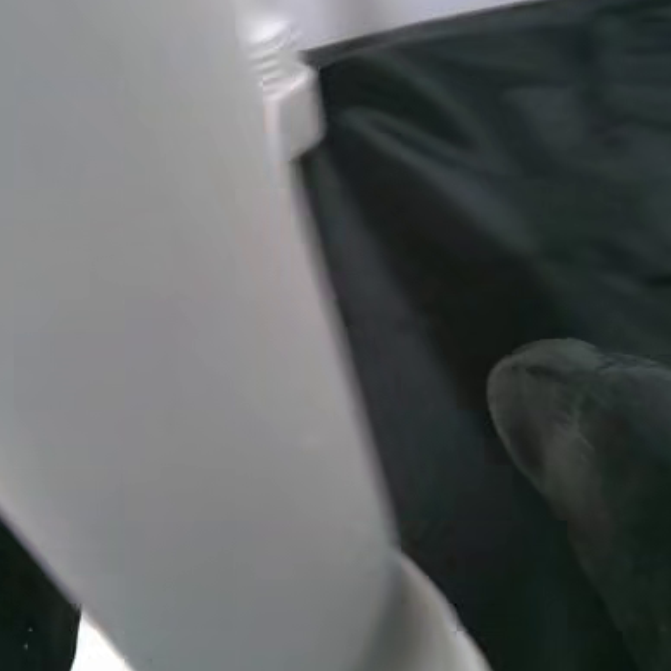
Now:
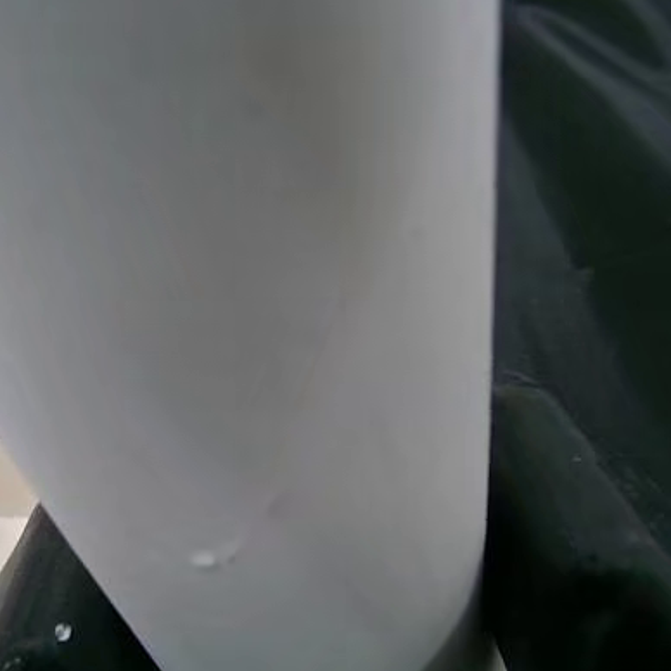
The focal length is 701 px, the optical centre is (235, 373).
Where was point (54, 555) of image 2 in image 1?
on the gripper
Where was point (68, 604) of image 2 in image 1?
on the gripper
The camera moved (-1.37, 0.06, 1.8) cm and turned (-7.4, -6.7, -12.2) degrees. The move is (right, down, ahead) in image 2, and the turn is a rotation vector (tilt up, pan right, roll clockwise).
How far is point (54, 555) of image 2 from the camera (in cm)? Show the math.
Same point in image 1: it moves with the camera, so can't triangulate
Estimated depth ≈ 6.6 cm
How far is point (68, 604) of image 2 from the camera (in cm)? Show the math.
Same point in image 1: it moves with the camera, so can't triangulate
Estimated depth ≈ 6.0 cm
